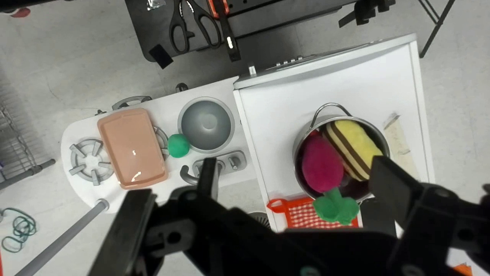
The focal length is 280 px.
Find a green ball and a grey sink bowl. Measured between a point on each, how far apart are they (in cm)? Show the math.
Green ball: at (178, 145), depth ≈ 76.9 cm
Grey sink bowl: at (206, 124), depth ≈ 83.8 cm
Gap in the image plane ≈ 9.1 cm
Depth gap = 83.8 − 76.9 = 6.9 cm
Total distance = √(gap in the image plane² + depth gap²) = √(9.1² + 6.9²) = 11.4 cm
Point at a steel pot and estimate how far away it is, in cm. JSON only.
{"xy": [297, 161], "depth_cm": 37.6}
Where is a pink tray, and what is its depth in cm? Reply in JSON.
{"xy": [133, 150], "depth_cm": 79.9}
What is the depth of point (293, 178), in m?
0.43
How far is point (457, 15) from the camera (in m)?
1.09
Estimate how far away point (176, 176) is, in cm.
82.7
